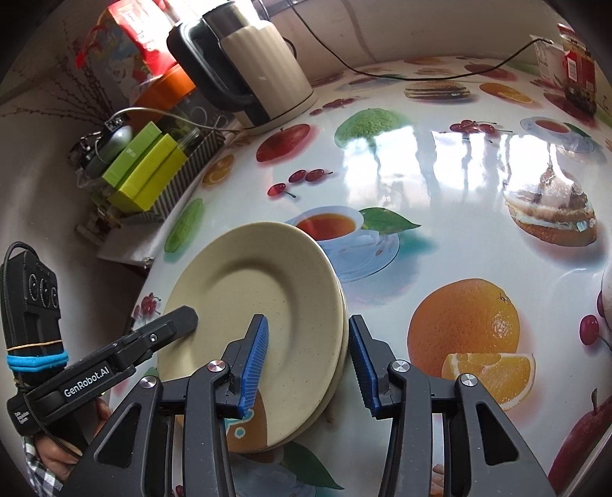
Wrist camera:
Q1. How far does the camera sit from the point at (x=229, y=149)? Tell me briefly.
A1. Estimated at 14.8 inches.

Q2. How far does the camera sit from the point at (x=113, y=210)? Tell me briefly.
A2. Estimated at 20.2 inches.

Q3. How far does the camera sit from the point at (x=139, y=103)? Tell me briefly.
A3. Estimated at 13.6 inches.

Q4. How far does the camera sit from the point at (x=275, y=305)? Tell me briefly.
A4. Estimated at 5.1 inches.

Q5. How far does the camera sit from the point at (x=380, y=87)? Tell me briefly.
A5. Estimated at 10.6 inches.

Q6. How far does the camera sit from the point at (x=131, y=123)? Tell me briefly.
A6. Estimated at 14.2 inches.

